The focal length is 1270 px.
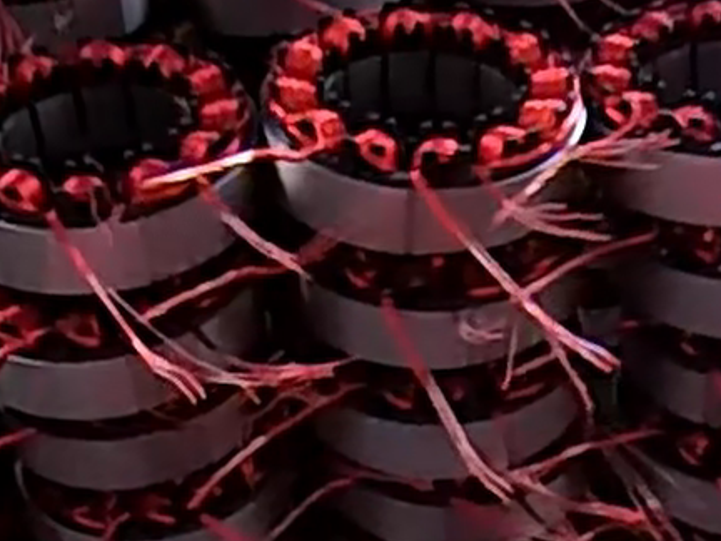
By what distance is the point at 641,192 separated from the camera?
34.9 cm

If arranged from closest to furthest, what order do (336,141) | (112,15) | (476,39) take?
(336,141)
(476,39)
(112,15)

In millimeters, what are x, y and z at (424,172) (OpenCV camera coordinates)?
(16, -24, 320)

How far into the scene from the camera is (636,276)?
374 mm

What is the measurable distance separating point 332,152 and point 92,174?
0.061 metres

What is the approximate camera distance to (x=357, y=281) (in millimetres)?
349

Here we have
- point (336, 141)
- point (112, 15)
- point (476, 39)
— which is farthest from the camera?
point (112, 15)

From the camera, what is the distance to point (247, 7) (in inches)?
17.21

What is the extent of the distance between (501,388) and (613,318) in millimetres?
62

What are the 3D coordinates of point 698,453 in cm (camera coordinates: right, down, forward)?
(10.5, 5.7, 39.1)

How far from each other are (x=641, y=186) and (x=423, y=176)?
0.224 feet

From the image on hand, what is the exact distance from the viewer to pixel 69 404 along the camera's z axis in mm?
348

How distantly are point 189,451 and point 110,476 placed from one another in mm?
24

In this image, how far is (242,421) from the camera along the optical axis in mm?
383

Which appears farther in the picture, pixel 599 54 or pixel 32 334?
pixel 599 54

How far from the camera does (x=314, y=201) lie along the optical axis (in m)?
0.339

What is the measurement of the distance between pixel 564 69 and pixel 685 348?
90mm

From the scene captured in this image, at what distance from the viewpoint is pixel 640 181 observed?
0.349 metres

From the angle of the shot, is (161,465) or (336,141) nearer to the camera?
(336,141)

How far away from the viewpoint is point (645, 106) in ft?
1.110

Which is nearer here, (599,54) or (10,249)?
(10,249)

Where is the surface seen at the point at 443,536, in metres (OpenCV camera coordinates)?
(0.026, 0.083, 0.391)

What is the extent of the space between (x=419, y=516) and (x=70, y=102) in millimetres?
163
